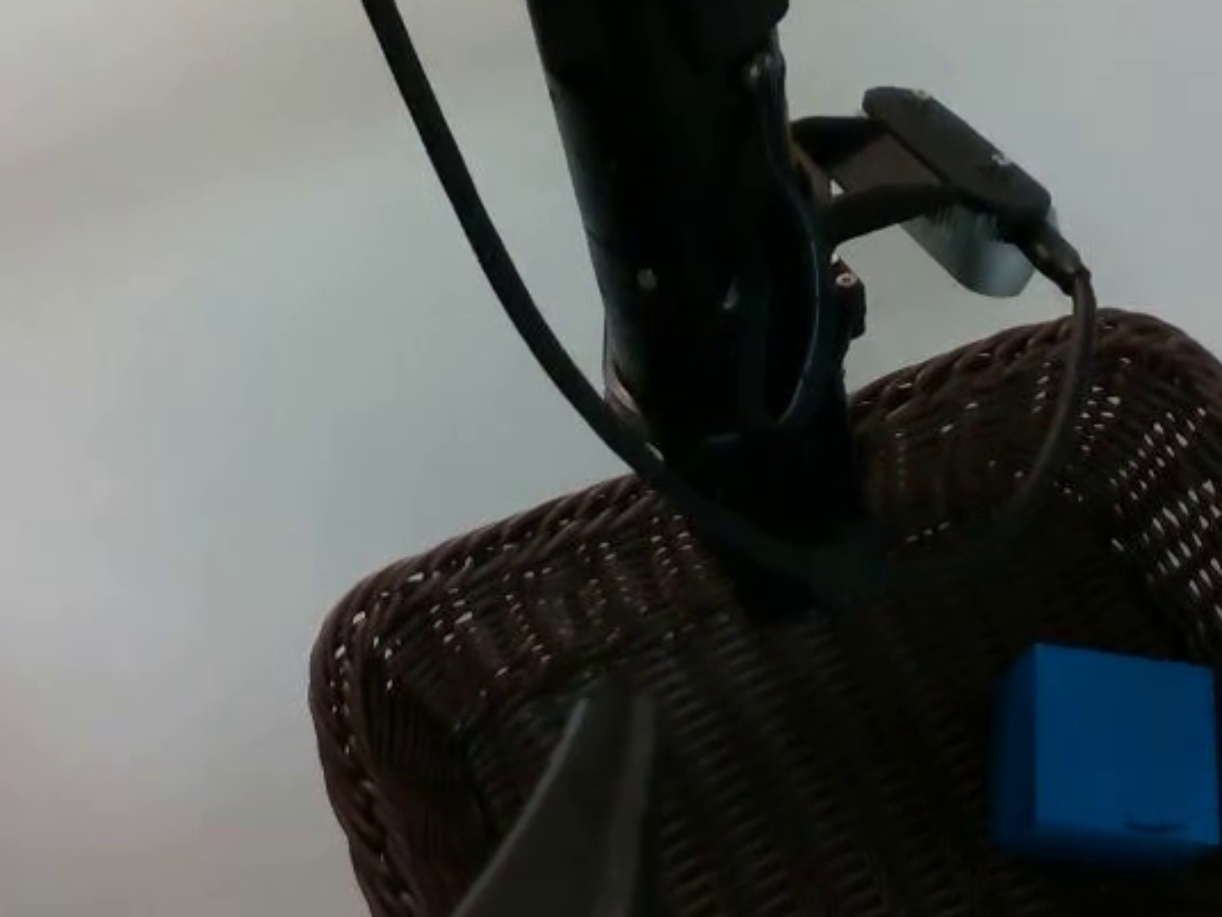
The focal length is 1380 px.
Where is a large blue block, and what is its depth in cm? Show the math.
Pixel: (1102, 753)
Opposite edges: (992, 746), (1219, 767)
Apparent span = √((1219 - 992)² + (767 - 746)²) = 228 px
Actual span ≈ 6.3 cm
Depth = focal length · actual span / apparent span = 1380 · 6.3 / 228 = 38.1 cm
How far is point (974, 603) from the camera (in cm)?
46.0
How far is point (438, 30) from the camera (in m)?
0.574
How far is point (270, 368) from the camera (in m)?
0.502
